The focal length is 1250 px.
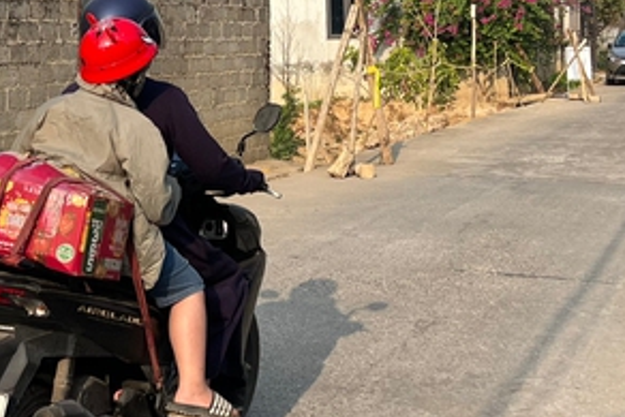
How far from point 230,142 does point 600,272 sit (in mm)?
7956

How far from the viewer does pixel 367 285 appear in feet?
27.7

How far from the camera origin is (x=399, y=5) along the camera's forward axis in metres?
28.2

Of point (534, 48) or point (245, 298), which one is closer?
point (245, 298)

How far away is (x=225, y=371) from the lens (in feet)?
15.8

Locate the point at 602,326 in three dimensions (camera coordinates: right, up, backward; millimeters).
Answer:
(1693, -686, -7387)

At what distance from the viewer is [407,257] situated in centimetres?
942

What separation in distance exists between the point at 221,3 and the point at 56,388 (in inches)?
482

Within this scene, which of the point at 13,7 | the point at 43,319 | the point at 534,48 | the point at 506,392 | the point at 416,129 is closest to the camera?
the point at 43,319

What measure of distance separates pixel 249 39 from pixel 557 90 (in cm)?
1888

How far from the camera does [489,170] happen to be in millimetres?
15352

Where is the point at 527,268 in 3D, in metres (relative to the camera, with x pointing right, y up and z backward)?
(1.54, -0.43, -9.05)

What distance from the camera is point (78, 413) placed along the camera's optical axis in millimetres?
3776

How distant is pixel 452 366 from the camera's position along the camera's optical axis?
6.49m

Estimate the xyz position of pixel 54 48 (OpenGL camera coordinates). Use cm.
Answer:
(-243, 151, -1171)

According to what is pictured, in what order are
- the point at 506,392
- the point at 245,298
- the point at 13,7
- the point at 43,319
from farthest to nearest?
the point at 13,7, the point at 506,392, the point at 245,298, the point at 43,319

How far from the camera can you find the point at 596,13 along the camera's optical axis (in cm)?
4350

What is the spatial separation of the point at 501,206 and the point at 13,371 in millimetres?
8761

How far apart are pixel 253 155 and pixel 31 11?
18.9 ft

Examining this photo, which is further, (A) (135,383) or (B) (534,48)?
(B) (534,48)

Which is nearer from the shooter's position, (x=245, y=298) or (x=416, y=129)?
(x=245, y=298)

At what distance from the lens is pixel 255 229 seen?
16.0 feet

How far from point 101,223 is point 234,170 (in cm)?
82
